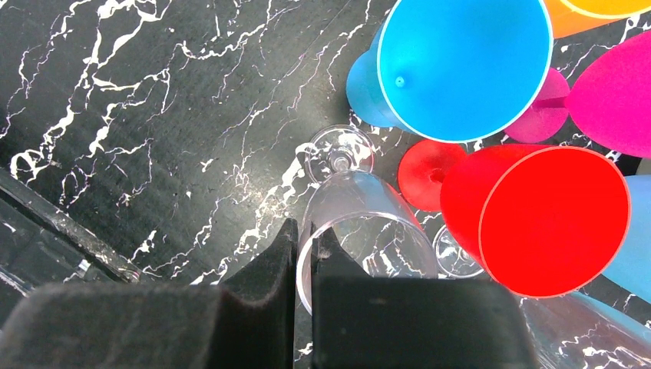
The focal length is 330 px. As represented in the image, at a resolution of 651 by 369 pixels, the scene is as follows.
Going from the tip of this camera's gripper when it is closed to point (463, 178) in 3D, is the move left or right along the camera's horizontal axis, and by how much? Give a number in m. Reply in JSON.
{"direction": "right", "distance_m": 0.091}

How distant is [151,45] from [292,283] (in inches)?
12.02

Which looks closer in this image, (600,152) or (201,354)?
(201,354)

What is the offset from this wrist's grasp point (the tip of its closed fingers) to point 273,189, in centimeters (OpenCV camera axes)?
(-4.4, -1.6, 18.1)

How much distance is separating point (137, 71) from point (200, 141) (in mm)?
84

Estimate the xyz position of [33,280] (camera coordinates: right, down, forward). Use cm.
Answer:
(-30.2, 9.6, 34.0)

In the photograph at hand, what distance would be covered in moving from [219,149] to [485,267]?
0.250 metres

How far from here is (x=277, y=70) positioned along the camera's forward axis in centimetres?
31.0

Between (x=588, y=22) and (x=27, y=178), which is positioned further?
(x=27, y=178)

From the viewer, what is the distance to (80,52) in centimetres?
30.0

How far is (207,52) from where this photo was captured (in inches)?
11.98

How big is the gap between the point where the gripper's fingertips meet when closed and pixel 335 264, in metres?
0.058

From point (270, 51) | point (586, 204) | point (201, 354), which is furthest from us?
point (270, 51)

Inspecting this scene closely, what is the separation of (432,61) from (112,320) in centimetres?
25.3

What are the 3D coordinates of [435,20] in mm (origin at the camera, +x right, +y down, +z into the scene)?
(67, -102, 202)

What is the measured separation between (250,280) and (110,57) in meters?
0.318

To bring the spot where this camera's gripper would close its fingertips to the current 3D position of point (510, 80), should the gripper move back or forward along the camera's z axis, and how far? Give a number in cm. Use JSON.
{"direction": "forward", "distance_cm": 2.9}

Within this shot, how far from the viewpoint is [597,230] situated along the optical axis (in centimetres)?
18.8

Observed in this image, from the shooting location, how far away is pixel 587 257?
18.6 cm

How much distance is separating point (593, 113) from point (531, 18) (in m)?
0.098

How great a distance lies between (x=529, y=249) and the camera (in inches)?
8.22

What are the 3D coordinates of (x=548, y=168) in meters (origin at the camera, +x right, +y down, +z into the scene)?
(0.137, -0.012, 0.203)

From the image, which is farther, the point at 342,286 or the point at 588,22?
the point at 588,22

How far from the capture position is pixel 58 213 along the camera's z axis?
0.329 meters

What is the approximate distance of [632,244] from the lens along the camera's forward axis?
19.2cm

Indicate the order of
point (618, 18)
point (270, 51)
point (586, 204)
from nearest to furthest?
point (618, 18)
point (586, 204)
point (270, 51)

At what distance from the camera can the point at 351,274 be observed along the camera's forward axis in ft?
0.272
